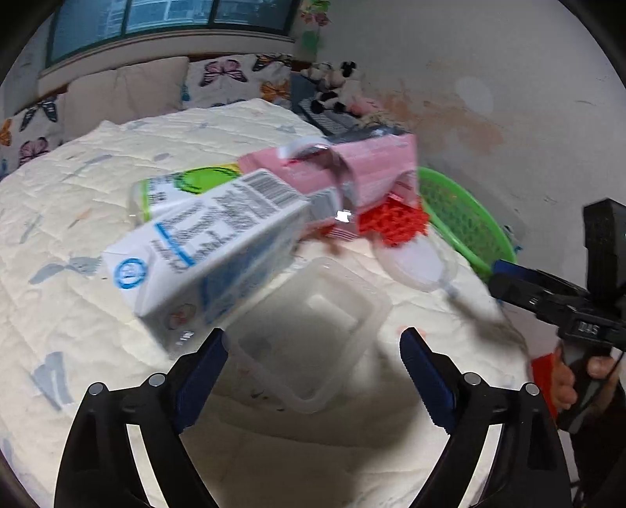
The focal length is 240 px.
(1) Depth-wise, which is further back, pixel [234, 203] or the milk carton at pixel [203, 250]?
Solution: pixel [234, 203]
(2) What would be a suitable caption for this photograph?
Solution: A gripper is positioned over assorted household items on a bed, with a second hand-held device at the right.
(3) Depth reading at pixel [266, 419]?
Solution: approximately 107 millimeters
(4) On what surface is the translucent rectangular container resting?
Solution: The container is resting on a white quilted bed cover with a faint pattern.
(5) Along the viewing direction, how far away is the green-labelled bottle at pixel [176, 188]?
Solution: approximately 140 millimeters
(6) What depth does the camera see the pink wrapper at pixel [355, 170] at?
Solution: approximately 142 millimeters
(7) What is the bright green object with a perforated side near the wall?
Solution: A plastic basket
